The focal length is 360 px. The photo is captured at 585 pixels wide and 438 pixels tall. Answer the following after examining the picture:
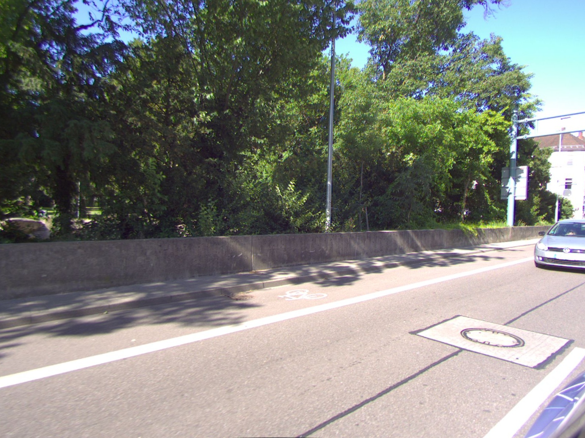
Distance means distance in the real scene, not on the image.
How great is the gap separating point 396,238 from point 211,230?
22.4ft

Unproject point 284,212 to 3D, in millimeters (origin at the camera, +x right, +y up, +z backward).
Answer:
(-235, 179, -10144)

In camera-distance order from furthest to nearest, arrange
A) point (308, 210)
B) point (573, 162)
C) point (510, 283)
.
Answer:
point (573, 162) > point (308, 210) > point (510, 283)

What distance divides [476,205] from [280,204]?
19.4 metres

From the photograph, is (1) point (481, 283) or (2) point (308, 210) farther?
(2) point (308, 210)

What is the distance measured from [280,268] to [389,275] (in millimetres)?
2670

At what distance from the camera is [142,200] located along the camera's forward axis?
26.2ft

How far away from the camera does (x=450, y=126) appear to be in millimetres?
18220

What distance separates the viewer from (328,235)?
10252 mm

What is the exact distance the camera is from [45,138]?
21.5 ft

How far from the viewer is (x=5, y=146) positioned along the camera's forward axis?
654 centimetres

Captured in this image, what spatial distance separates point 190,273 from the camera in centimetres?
743

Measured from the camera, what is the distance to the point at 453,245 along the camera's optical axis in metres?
15.5

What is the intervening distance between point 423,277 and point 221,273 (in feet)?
15.7

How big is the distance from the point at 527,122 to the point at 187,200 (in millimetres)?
22856

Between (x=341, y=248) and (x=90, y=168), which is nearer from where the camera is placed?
(x=90, y=168)

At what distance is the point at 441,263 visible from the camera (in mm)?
11445

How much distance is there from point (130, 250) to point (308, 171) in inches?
375

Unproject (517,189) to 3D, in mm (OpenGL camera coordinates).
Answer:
(13187, 1682, -21912)

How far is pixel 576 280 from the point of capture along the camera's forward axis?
8.71 meters

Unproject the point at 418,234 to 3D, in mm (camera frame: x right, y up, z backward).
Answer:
(4616, -553, -13568)

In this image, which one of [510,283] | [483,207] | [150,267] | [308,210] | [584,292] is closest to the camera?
[150,267]

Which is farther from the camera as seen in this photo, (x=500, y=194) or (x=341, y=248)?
(x=500, y=194)
